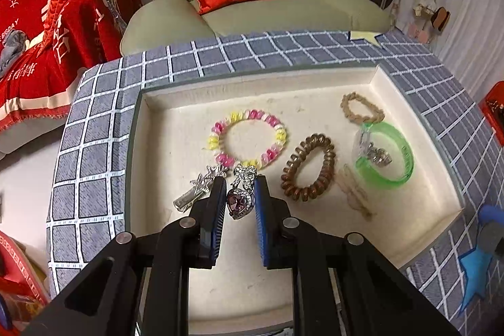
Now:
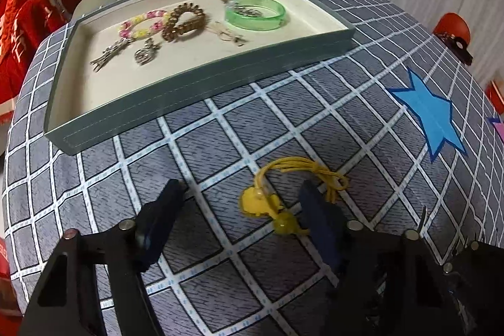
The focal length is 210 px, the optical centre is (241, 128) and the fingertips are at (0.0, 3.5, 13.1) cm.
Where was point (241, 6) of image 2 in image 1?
[374, 148]
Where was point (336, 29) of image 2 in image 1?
[450, 200]
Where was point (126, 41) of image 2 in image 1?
[224, 172]
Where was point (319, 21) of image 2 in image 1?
[434, 174]
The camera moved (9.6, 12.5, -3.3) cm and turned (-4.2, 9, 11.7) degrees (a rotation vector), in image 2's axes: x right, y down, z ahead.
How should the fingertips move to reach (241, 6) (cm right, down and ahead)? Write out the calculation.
Match in image 1: (374, 148)
Lens distortion: too large to triangulate
Depth by eye ~ 23.2 cm
Right of the camera ~ 0.1 cm
Down from the camera ~ -15.4 cm
From the fingertips = (right, down, depth) - fingertips = (0.1, -15.4, 23.2) - (0.0, 3.5, 13.1) = (0.1, -18.9, 10.1) cm
Between the fingers? no
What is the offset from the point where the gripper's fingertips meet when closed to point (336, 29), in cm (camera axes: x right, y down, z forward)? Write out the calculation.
Match in image 1: (450, 200)
Lens distortion: too large to triangulate
Depth by eye ~ 19.3 cm
Right of the camera ~ 10.4 cm
Down from the camera ~ -10.8 cm
From the fingertips = (right, down, depth) - fingertips = (10.4, -10.8, 19.3) - (0.0, 3.5, 13.1) = (10.4, -14.3, 6.2) cm
Between the fingers? no
